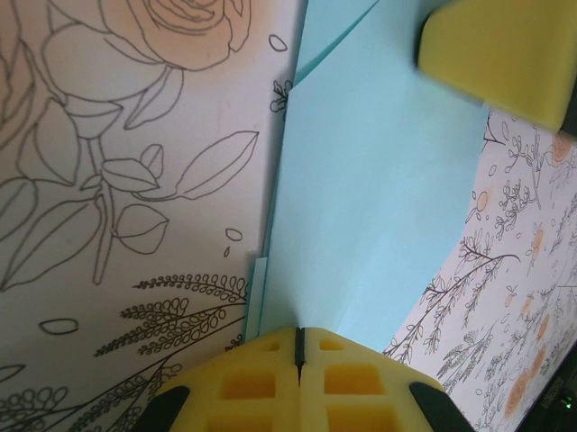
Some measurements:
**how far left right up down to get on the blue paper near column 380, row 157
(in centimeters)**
Right: 2.3 centimeters and up: 4.4 centimeters.

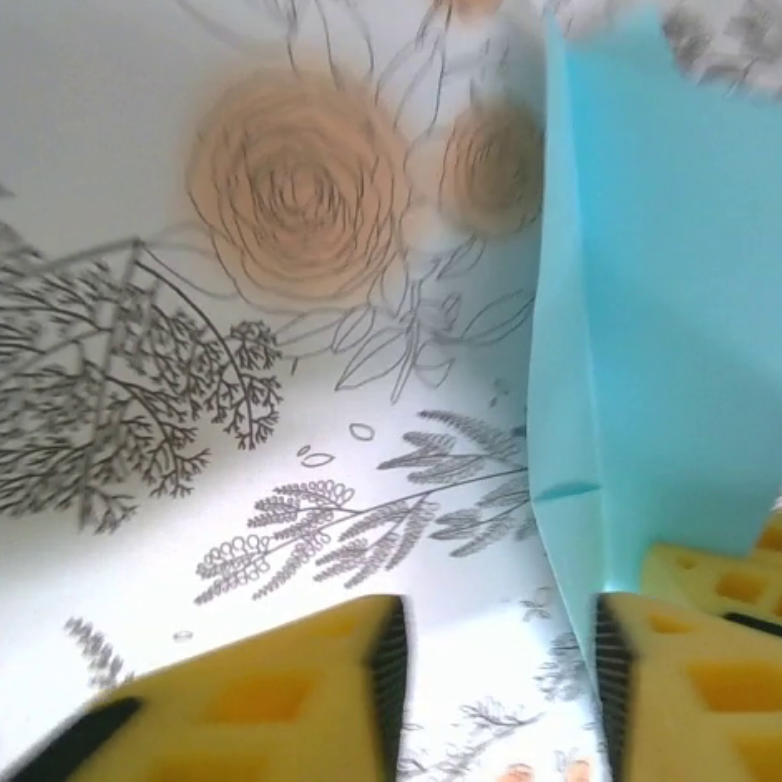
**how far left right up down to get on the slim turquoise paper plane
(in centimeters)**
Right: 4.4 centimeters and up: 4.4 centimeters.

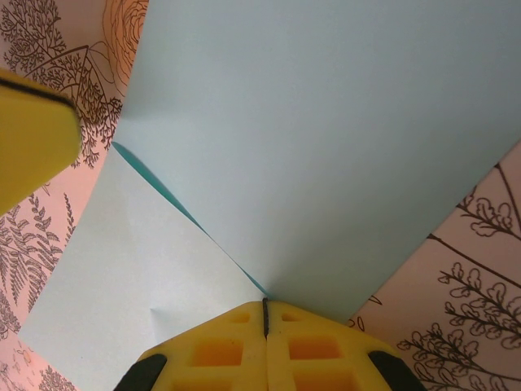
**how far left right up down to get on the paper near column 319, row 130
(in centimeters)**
Right: 1.2 centimeters and up: 5.4 centimeters.

